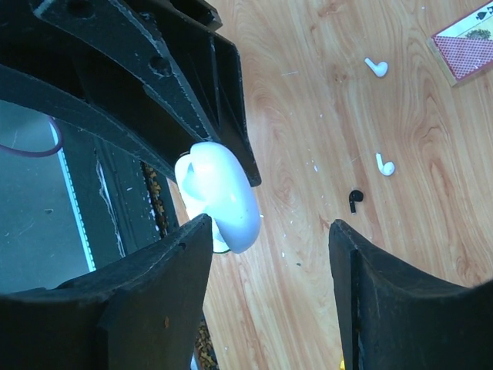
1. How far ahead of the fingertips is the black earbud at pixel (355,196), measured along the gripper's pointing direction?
0.180 m
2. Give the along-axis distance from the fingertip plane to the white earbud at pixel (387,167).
0.206 m
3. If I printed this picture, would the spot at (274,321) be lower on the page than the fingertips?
yes
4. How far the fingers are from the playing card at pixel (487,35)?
0.391 m
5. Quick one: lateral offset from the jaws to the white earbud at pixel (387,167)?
right by 0.140 m
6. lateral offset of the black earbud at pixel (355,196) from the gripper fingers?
right by 0.099 m
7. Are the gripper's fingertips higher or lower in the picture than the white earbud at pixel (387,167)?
lower
